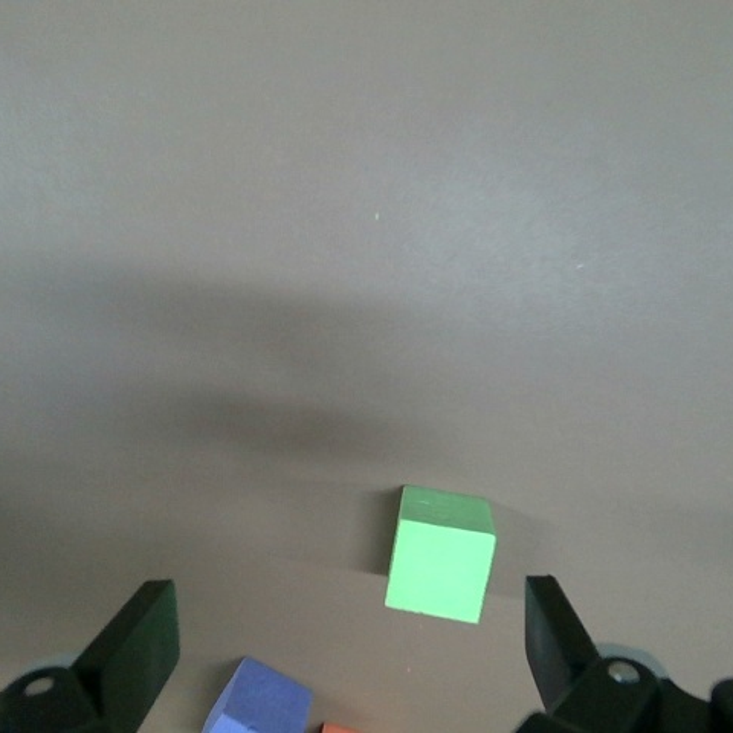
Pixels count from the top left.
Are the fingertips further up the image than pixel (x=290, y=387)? No.
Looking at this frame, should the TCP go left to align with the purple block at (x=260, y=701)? Yes.
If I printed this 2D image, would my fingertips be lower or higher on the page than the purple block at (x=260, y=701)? Higher.
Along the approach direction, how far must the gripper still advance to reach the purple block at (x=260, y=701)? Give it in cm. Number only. 21.9
